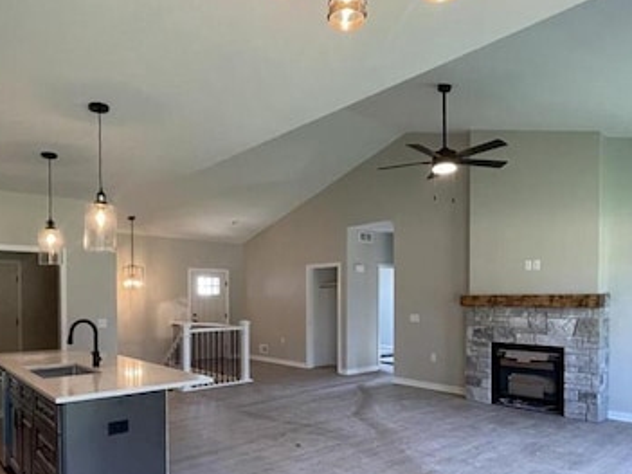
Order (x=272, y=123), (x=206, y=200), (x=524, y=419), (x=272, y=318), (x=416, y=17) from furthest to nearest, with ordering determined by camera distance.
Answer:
(x=272, y=318) → (x=206, y=200) → (x=524, y=419) → (x=272, y=123) → (x=416, y=17)

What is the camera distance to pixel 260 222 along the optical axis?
1022cm

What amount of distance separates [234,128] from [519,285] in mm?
4214

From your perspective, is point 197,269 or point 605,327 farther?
point 197,269

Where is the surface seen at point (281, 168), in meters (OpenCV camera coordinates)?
(-0.56, -1.03, 8.07)

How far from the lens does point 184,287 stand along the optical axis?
1041 centimetres

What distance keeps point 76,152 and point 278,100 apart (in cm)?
208

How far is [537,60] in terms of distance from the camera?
172 inches

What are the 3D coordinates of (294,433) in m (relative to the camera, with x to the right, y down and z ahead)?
(-0.23, 2.03, 4.91)

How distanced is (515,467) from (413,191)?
15.4 ft

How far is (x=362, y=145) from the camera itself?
8161mm

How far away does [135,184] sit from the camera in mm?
5857

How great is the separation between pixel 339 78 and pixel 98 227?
1827 mm

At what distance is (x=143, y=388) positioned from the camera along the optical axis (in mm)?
2779

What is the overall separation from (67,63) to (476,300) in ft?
17.9

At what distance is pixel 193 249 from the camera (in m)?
10.6

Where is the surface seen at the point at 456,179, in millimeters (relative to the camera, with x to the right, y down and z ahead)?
(1972, -764, 7368)

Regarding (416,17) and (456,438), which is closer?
(416,17)

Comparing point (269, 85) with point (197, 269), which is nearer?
point (269, 85)

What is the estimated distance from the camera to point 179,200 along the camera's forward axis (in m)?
8.51

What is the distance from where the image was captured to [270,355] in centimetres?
1020

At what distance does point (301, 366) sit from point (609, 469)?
237 inches

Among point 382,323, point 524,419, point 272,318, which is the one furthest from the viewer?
point 382,323
